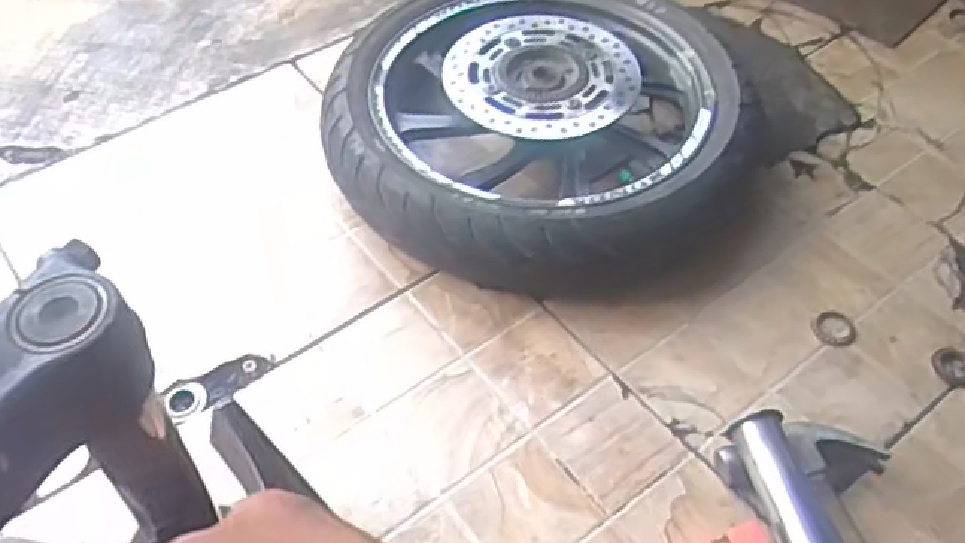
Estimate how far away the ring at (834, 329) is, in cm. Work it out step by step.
Edge pixels: (811, 329), (856, 329)
Physical span: about 4.5 cm
Span in the image = 856 - 811 = 45 px
Focal length: about 900 px
Distance = focal length * physical span / span in the image = 900 * 4.5 / 45 = 90.0 cm
